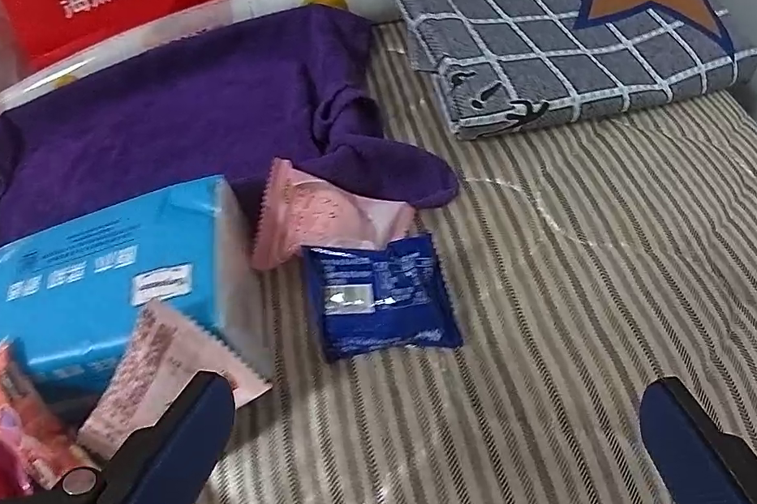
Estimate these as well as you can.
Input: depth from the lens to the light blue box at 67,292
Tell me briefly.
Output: Close to 17.0 centimeters.
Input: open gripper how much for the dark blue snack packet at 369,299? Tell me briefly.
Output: Around 5.8 centimeters across.
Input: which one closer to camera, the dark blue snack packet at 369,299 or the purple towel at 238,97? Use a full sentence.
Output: It looks like the dark blue snack packet is nearer.
